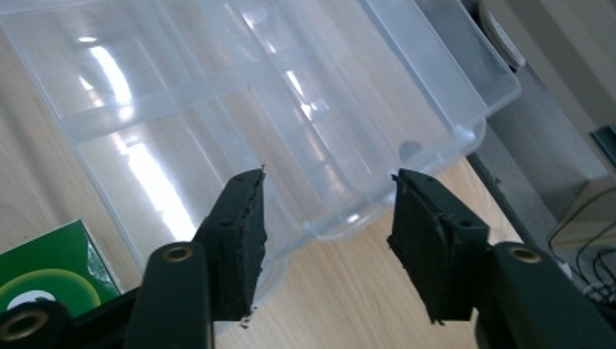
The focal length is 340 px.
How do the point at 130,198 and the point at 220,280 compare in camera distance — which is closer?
the point at 220,280

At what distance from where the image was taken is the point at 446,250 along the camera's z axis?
0.232 feet

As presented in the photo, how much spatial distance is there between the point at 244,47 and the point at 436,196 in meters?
0.335

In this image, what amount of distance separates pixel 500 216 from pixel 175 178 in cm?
41.3

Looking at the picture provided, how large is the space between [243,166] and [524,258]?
0.280 m

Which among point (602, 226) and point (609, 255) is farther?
point (609, 255)

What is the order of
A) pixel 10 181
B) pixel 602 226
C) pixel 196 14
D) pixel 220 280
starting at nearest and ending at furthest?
pixel 220 280, pixel 10 181, pixel 196 14, pixel 602 226

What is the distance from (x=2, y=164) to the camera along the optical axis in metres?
0.247

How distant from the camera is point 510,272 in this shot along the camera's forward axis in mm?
61

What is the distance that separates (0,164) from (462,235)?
1.045ft

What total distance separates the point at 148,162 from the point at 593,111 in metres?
1.405

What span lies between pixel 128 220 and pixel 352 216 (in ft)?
0.695

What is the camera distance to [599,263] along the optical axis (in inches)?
60.93

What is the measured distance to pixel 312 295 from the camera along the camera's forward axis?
31.5 centimetres

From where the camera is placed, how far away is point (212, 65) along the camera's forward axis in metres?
0.345

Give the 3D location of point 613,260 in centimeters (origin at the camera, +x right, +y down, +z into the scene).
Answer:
(140.9, 39.6, 156.6)

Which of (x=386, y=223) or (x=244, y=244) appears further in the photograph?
(x=386, y=223)

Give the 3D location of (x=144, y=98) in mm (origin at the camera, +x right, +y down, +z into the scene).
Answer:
(-152, -71, 308)

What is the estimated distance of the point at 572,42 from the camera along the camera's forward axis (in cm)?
109.0

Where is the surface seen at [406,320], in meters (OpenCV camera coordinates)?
(0.101, 0.150, 0.346)

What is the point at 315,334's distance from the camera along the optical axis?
0.998 ft

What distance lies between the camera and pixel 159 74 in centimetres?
32.1

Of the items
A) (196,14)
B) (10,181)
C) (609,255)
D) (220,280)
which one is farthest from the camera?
(609,255)
